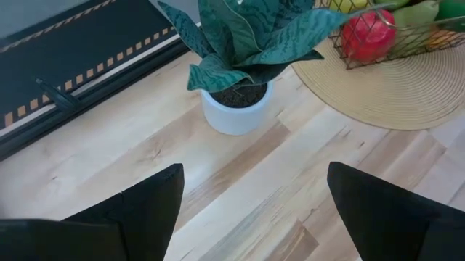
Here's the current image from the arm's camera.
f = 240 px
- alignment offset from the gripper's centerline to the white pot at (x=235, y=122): left 10 millimeters, down 39 millimeters
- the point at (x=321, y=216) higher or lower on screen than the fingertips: lower
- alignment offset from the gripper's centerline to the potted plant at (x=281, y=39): right 32 millimeters, up 63 millimeters
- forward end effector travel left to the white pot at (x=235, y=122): 205 millimeters
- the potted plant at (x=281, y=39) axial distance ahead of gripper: 132 millimeters
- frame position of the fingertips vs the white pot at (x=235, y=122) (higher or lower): lower
